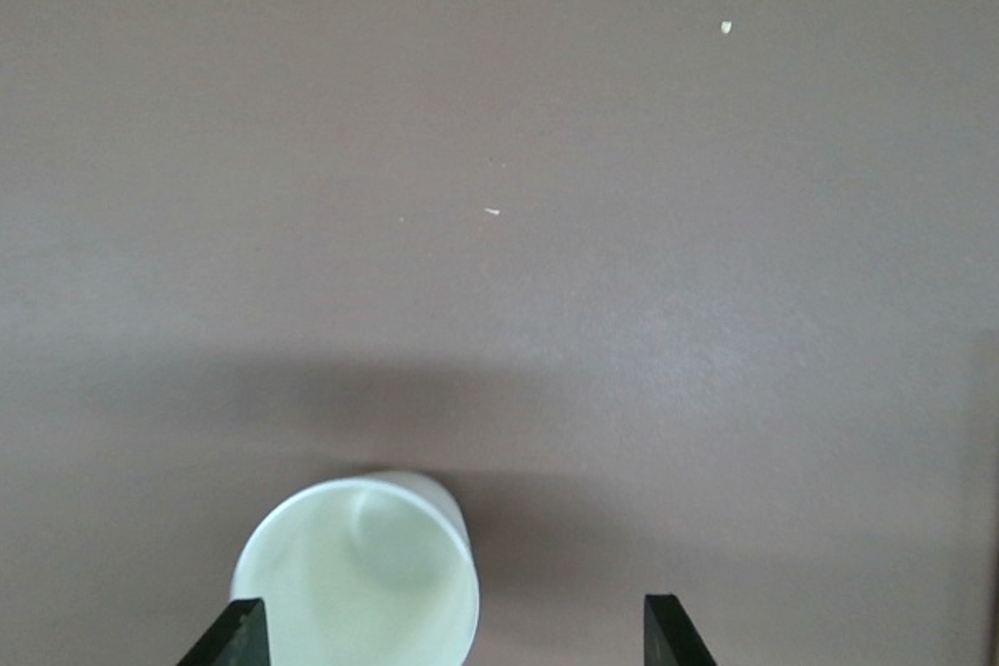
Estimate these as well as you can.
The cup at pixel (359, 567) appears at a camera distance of 27 cm.
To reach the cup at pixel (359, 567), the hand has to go left.
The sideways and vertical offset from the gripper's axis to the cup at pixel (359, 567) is 5 cm to the left and 4 cm down.
